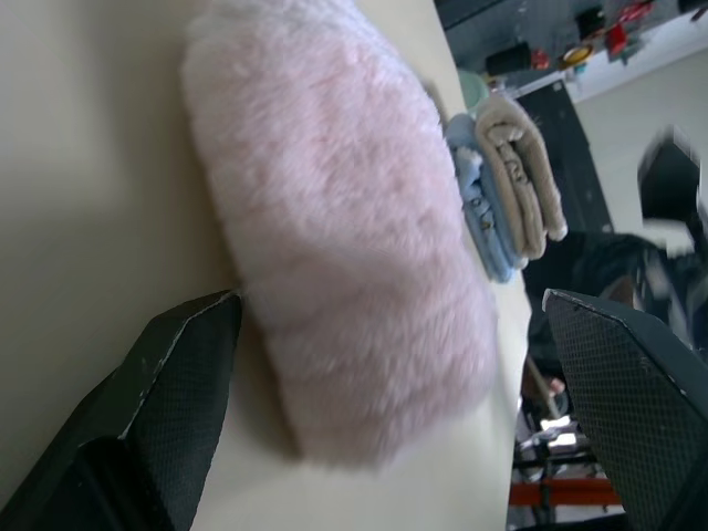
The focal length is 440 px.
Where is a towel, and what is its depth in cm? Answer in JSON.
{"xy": [510, 138], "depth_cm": 38.7}
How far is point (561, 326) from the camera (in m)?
0.094
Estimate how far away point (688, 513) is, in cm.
6.0
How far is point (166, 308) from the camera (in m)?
0.084
